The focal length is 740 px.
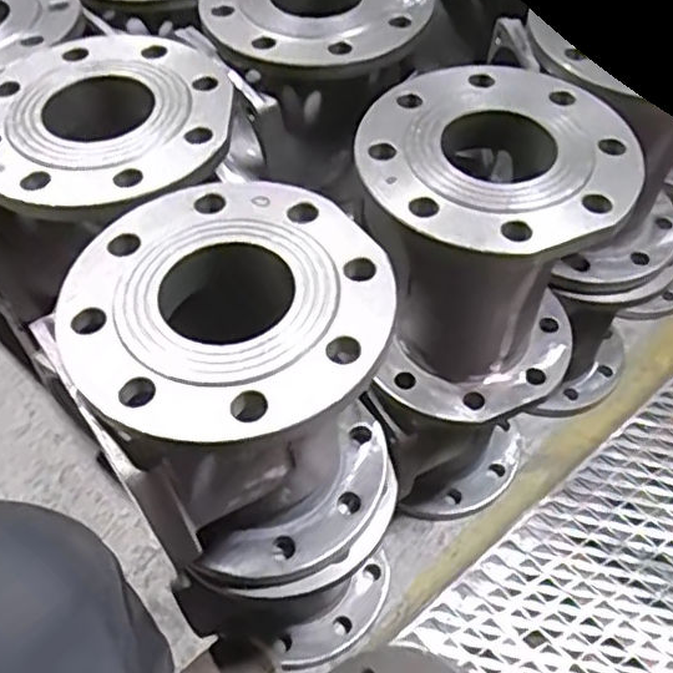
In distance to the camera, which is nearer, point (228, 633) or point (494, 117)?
point (494, 117)

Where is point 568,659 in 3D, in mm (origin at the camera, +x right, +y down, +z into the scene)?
(175, 243, 547)

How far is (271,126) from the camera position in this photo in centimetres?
61.1

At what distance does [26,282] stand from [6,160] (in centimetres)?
11.8

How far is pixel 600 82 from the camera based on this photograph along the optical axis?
0.571 m

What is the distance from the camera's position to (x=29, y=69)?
0.571 meters

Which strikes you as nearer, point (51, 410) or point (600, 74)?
point (600, 74)

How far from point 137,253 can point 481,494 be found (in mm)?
512

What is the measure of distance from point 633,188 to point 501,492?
438 mm

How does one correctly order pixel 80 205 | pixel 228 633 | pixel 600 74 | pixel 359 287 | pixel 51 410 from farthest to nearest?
pixel 51 410
pixel 228 633
pixel 600 74
pixel 80 205
pixel 359 287

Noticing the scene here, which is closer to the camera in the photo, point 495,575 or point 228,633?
point 495,575

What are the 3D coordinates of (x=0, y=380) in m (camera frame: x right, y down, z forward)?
(-0.424, 0.056, 0.949)

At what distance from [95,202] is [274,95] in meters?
0.184

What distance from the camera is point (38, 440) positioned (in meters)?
0.895

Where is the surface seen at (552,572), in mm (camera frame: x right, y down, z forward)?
(173, 189, 584)

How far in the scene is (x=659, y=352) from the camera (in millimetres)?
955

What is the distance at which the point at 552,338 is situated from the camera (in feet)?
2.179

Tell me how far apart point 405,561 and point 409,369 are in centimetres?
25.1

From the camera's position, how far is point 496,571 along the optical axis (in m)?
0.583

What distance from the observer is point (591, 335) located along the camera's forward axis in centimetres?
82.3

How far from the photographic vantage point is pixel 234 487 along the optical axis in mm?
478

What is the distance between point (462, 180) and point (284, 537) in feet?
0.959

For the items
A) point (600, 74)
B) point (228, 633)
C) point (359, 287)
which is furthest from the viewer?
point (228, 633)
